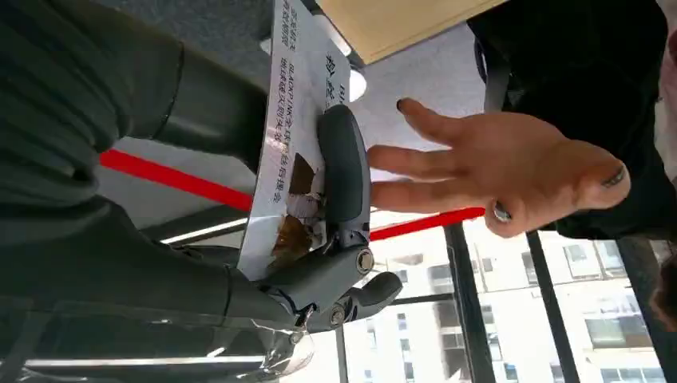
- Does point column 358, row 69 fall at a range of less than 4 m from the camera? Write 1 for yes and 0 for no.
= 1
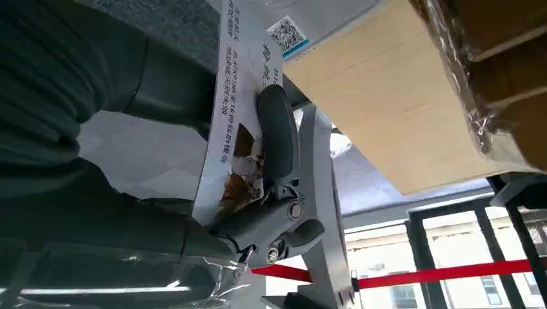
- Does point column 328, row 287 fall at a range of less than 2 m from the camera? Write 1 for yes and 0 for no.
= 1
